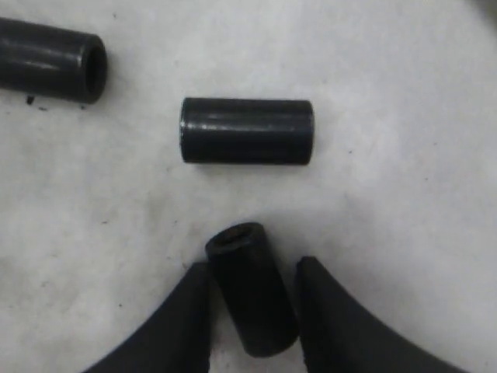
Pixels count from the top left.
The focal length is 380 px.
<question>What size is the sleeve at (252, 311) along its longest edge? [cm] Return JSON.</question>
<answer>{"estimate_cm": 4}</answer>
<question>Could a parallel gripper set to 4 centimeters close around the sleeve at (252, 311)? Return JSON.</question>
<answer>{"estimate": true}</answer>
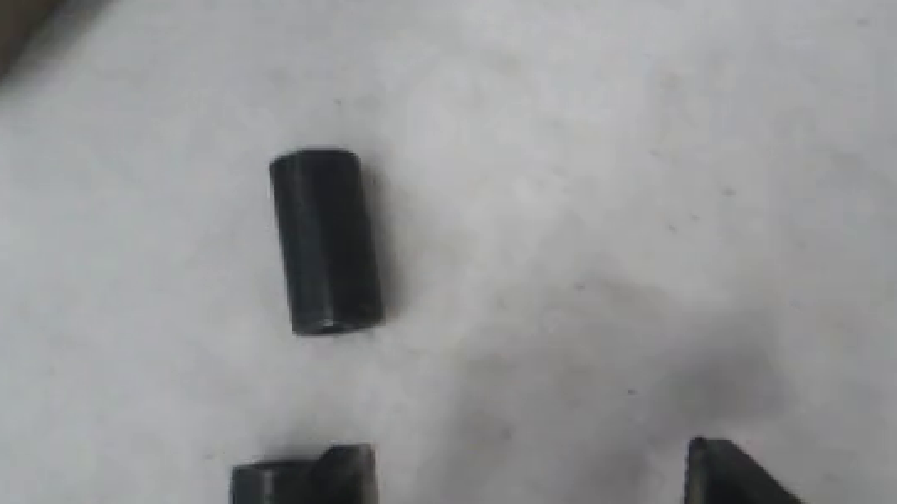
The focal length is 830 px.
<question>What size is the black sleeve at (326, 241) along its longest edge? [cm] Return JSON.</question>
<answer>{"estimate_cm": 3}</answer>
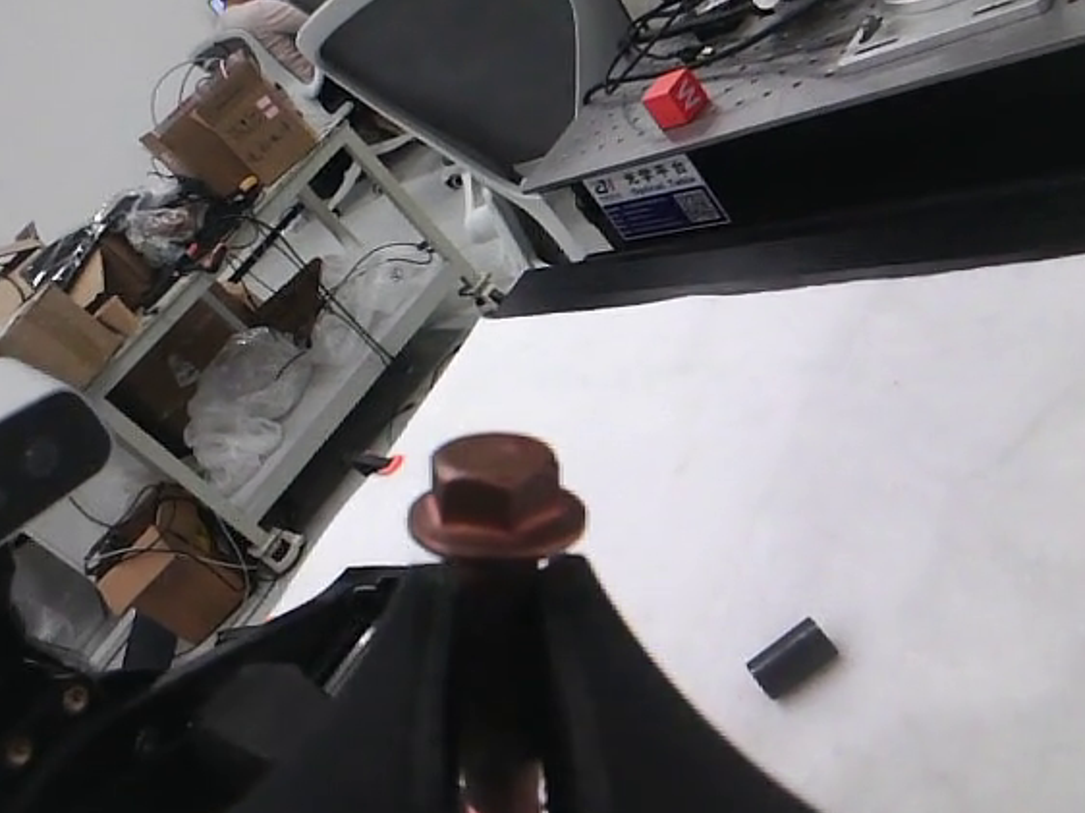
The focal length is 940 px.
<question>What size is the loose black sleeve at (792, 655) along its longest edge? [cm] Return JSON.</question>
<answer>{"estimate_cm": 4}</answer>
